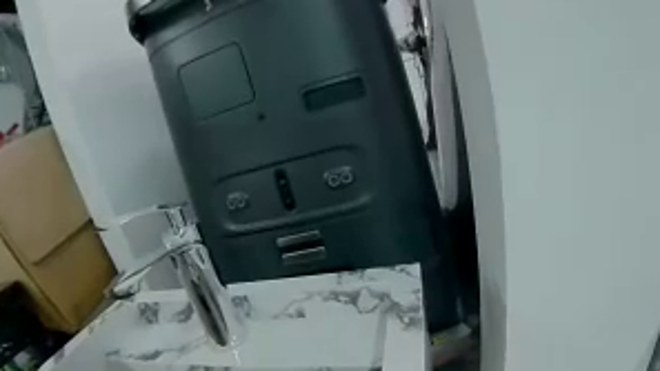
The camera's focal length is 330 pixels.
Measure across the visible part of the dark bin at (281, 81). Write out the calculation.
Physical size ≈ 52.3 cm
Edges: (187, 184), (411, 105)
Size in pixels = sqrt((411 - 187)^2 + (184 - 105)^2) = 238 px
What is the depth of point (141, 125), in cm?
88.2
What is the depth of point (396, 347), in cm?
24.7
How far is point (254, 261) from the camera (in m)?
0.790
